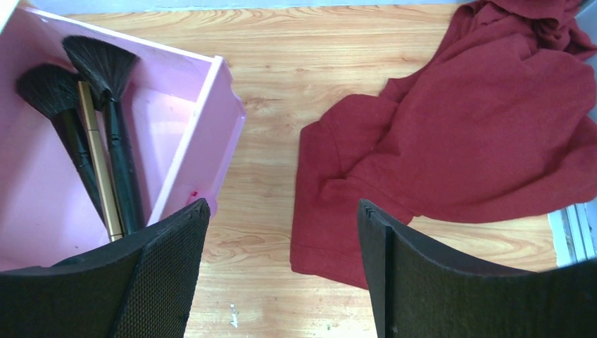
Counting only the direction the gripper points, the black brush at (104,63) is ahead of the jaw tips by nine centimetres.
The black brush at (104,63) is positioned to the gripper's left.
